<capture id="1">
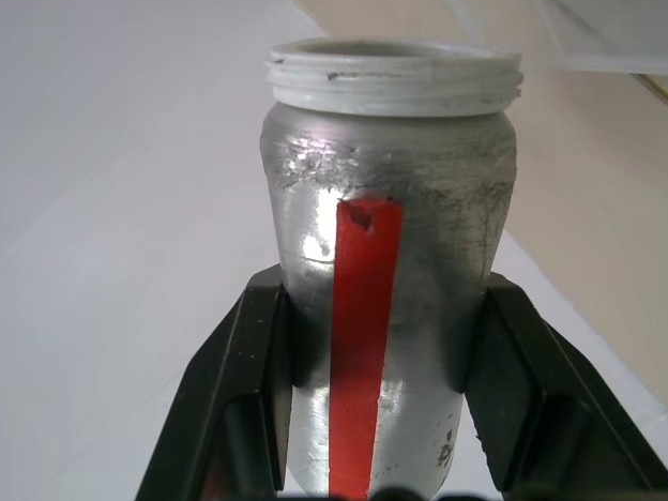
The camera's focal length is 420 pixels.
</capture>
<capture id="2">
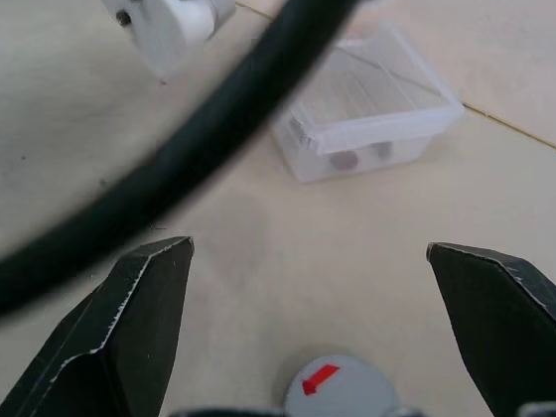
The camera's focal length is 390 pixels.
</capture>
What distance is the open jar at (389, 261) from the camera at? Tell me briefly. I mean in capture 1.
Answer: About 0.065m from the camera.
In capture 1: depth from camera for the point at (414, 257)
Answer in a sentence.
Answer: It's 0.065m away.
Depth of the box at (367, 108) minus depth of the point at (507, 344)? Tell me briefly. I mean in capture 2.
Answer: by 0.197m
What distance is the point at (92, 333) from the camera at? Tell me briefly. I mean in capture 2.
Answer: Approximately 0.060m.
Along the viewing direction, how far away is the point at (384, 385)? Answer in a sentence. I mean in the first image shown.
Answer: I'd estimate 0.078m.
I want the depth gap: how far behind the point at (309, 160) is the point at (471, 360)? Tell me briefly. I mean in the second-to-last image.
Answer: Estimated 0.022m.
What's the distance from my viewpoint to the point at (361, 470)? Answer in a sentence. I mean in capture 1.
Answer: Its depth is about 0.090m.
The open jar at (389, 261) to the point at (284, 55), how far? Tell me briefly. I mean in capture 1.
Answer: Approximately 0.035m.
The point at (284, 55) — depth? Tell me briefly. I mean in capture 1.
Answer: Around 0.063m.
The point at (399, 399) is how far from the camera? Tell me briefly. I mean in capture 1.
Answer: Maybe 0.081m.
